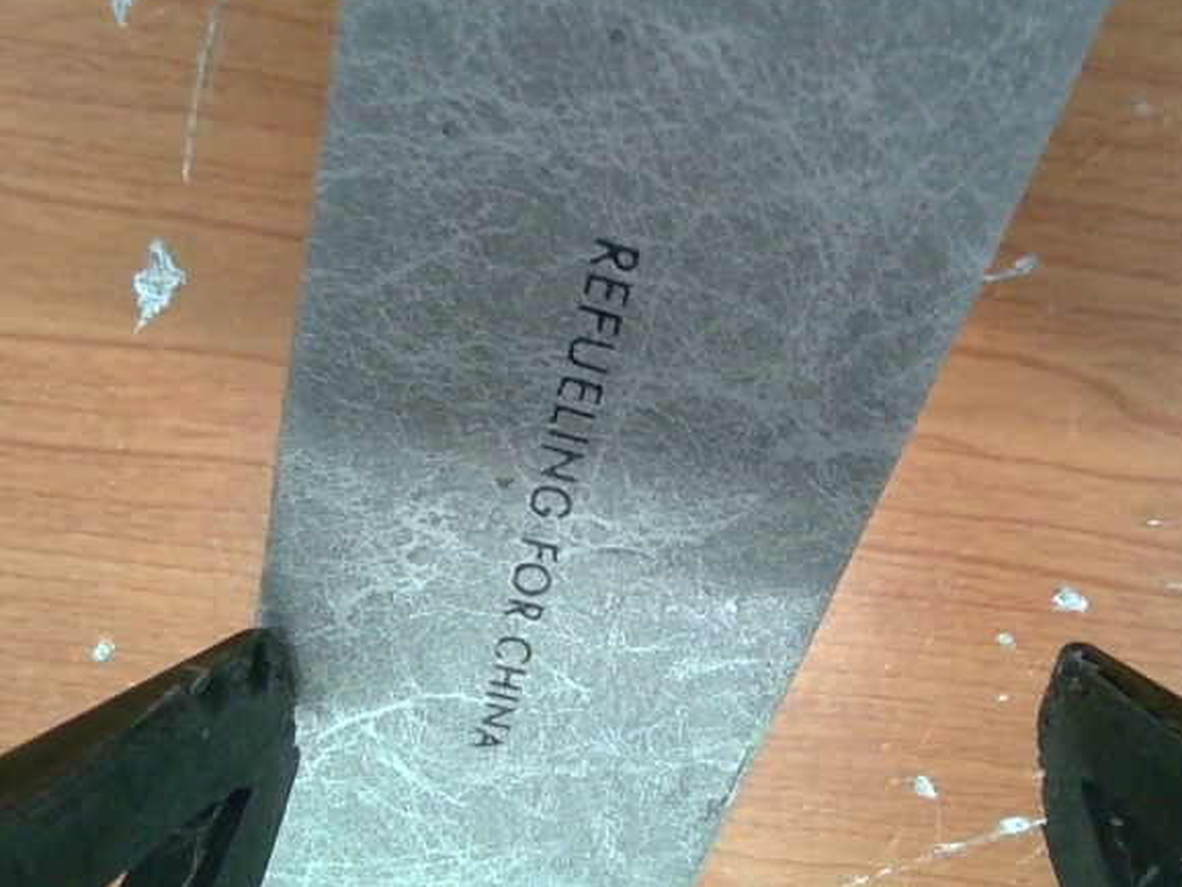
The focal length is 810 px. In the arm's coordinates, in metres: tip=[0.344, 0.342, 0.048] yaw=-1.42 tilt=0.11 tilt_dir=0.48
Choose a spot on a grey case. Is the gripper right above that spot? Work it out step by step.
Grey case: pixel (677, 318)
Where the gripper would land: (667, 667)
Gap right in the picture ≈ 0.002 m
Gap up in the picture ≈ 0.043 m
Picture right, in the arm's axes = (cos(yaw), sin(yaw)) = (cos(-1.42), sin(-1.42)) = (0.150, -0.989)
Picture up, in the arm's axes = (-sin(yaw), cos(yaw)) = (0.989, 0.150)
Move = gap right × picture right + gap up × picture up = 0.002 × (0.150, -0.989) + 0.043 × (0.989, 0.150) = (0.043, 0.004) m
New position = tip + move = (0.344, 0.342) + (0.043, 0.004) = (0.387, 0.346) m
Distance to move = √(0.043² + 0.004²) = 0.043 m
Lined up (within 0.02 m)? 0.043 ≥ 0.02, so no
